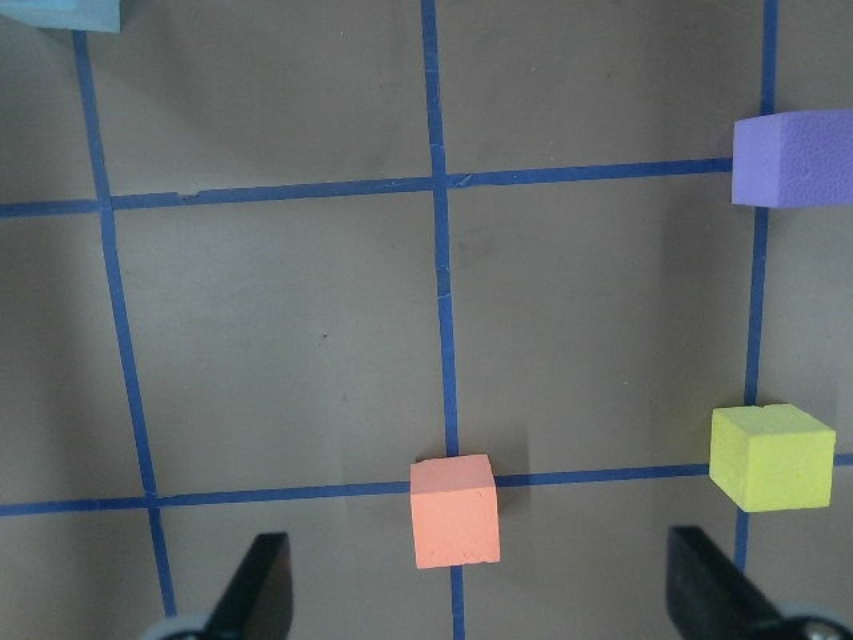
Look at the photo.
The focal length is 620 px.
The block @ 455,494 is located 27.8 cm from the end effector's fingertips.
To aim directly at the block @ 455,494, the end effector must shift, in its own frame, down.
